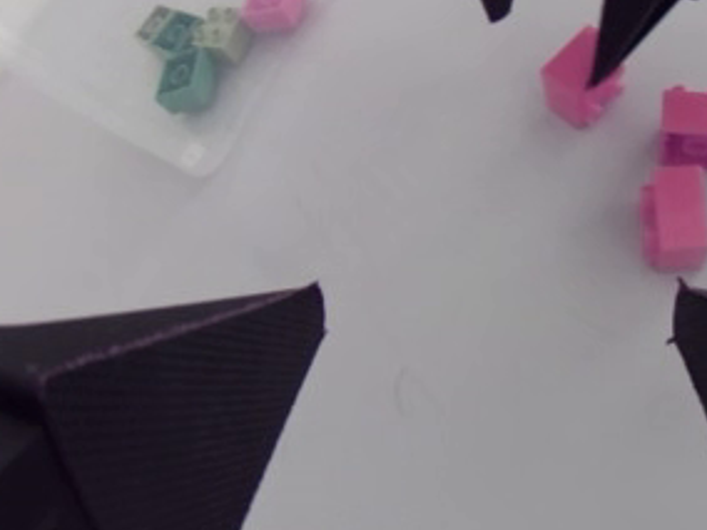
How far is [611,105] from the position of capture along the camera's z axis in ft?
0.734

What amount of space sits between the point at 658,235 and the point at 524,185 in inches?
2.82

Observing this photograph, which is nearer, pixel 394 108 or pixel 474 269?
pixel 474 269

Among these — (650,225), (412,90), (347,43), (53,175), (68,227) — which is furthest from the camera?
(53,175)

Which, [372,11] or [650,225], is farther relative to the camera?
[372,11]

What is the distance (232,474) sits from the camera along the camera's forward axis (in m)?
0.080

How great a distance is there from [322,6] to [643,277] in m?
0.244

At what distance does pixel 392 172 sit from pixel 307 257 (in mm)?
57

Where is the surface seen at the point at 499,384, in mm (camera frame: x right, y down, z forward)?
(55, 49, 217)

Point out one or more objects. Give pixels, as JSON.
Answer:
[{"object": "container", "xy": [26, 46]}]

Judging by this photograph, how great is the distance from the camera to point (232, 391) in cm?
7.8

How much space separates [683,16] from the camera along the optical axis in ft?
0.713

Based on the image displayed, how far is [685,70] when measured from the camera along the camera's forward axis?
21.1 cm

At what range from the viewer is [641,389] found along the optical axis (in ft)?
0.626

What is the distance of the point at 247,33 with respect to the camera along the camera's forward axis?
0.326 m

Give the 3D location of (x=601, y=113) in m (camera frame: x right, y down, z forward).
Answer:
(0.107, -0.065, 0.221)

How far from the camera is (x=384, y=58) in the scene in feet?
0.938

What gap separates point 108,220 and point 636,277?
12.28 inches
